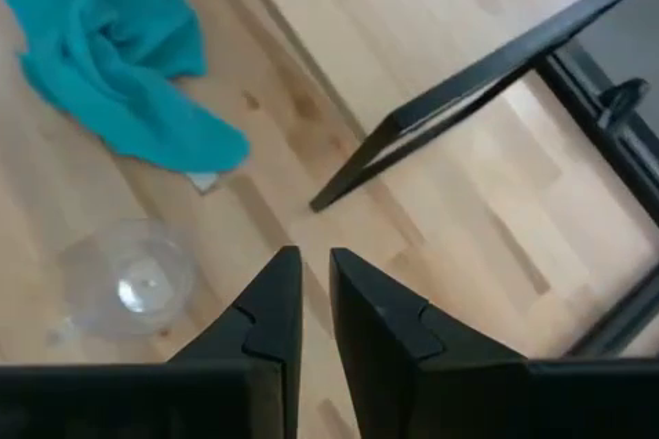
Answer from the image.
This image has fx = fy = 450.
<question>fingers to the teal cloth at (109,22) how far
(Unit: centimeters) Roughly is fine.</question>
<answer>About 30cm</answer>
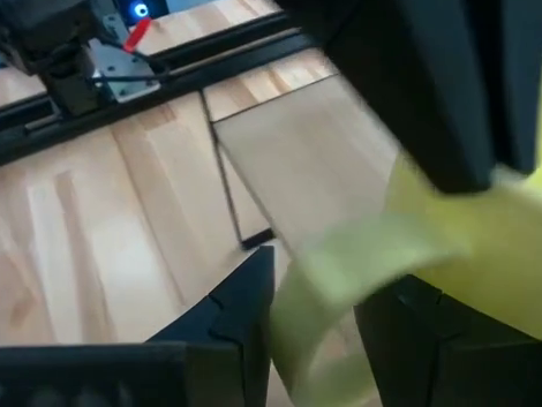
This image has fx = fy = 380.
<question>fingers to the yellow mug at (534,249) how far
(Unit: centimeters) Roughly is fine.</question>
<answer>About 6cm</answer>
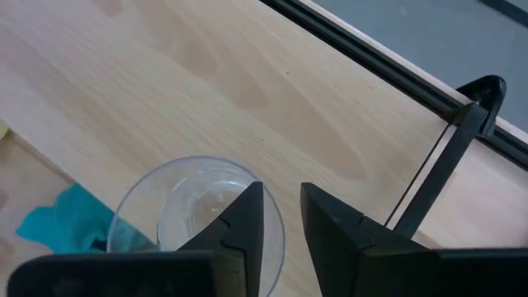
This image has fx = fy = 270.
<question>fingers to the teal cloth at (68,226) how far
(Unit: centimeters) Roughly is fine.</question>
<answer>About 26cm</answer>
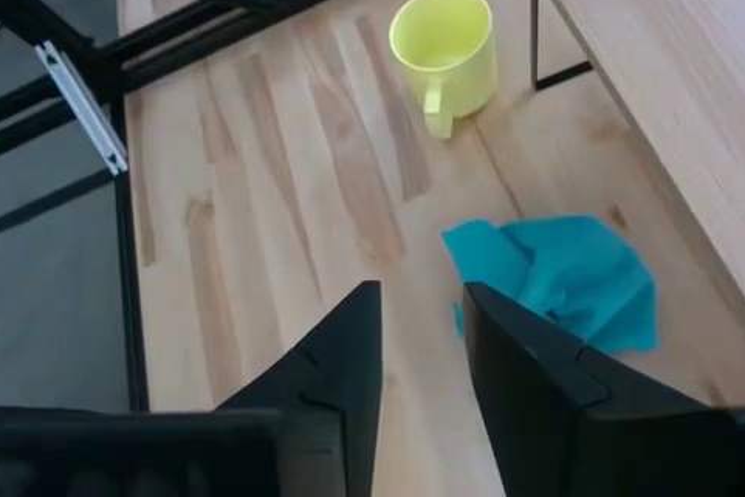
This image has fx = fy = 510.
<question>fingers to the yellow mug at (442,42) how far
(Unit: centimeters) Roughly is fine.</question>
<answer>About 39cm</answer>
